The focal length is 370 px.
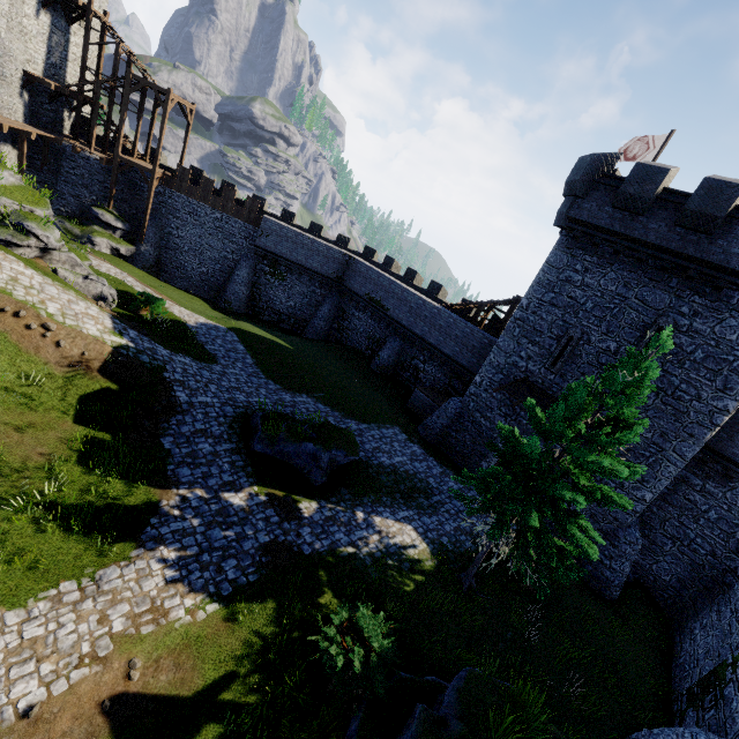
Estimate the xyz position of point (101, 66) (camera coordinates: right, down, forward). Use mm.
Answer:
(-22001, -24840, 30281)

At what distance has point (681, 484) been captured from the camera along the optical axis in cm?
1783

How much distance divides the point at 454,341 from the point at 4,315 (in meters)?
22.8

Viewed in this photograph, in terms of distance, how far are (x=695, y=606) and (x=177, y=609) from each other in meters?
22.1

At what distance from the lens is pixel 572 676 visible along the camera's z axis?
12492 millimetres

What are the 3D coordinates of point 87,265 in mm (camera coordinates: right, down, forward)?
(-14983, -5546, 19609)

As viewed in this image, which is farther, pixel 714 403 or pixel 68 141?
pixel 68 141

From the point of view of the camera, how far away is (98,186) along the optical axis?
30375 mm

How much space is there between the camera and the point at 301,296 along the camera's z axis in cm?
3456

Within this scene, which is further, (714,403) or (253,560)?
(714,403)

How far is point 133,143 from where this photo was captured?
30.9 meters

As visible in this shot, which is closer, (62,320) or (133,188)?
(62,320)

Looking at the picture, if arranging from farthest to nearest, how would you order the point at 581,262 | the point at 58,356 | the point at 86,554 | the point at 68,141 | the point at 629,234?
the point at 68,141
the point at 581,262
the point at 629,234
the point at 58,356
the point at 86,554

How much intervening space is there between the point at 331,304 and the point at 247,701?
94.5 ft

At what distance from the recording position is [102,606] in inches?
341

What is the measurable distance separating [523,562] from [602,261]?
46.1 ft

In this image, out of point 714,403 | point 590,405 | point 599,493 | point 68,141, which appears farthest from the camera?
point 68,141

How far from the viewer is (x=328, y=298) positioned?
33875mm

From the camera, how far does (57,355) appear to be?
13250 millimetres

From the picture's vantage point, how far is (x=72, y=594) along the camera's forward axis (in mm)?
8711

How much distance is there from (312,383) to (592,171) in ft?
59.0

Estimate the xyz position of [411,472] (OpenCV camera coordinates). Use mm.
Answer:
(2174, 5332, 19062)

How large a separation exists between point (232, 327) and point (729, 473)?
28119 millimetres
